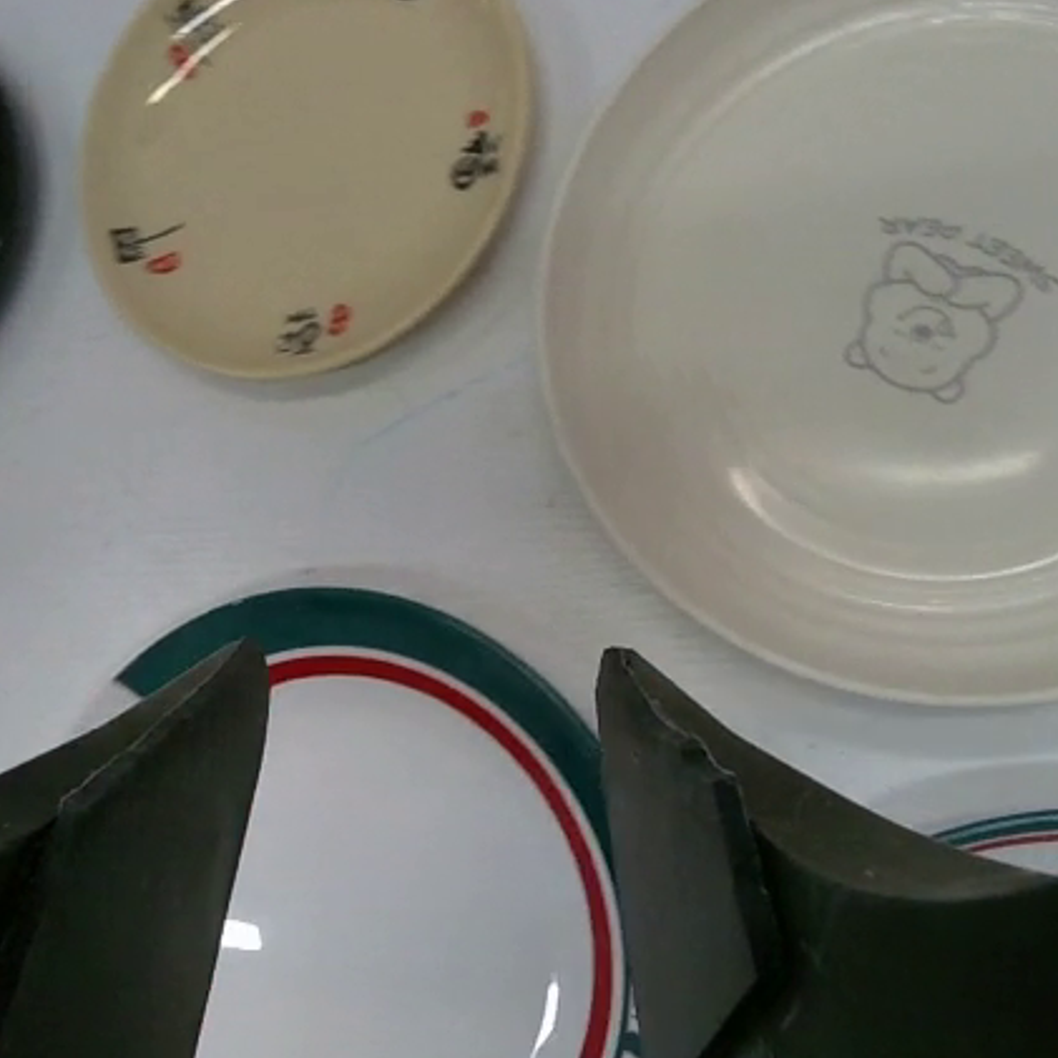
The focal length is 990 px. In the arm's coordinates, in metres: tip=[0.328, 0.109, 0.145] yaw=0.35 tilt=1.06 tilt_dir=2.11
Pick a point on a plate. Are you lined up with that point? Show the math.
Plate: at (310, 131)
Where the gripper would land if it went straight down: (596, 687)
Gap right in the picture ≈ -0.087 m
Gap up in the picture ≈ 0.173 m
Picture right, in the arm's axes = (cos(yaw), sin(yaw)) = (cos(0.35), sin(0.35)) = (0.939, 0.343)
Picture up, in the arm's axes = (-sin(yaw), cos(yaw)) = (-0.343, 0.939)
Move = gap right × picture right + gap up × picture up = -0.087 × (0.939, 0.343) + 0.173 × (-0.343, 0.939) = (-0.141, 0.133) m
Target = tip + move = (0.328, 0.109) + (-0.141, 0.133) = (0.187, 0.242) m
Distance to move = √((-0.141)² + 0.133²) = 0.194 m
Lined up (within 0.02 m)? 0.194 ≥ 0.02, so no
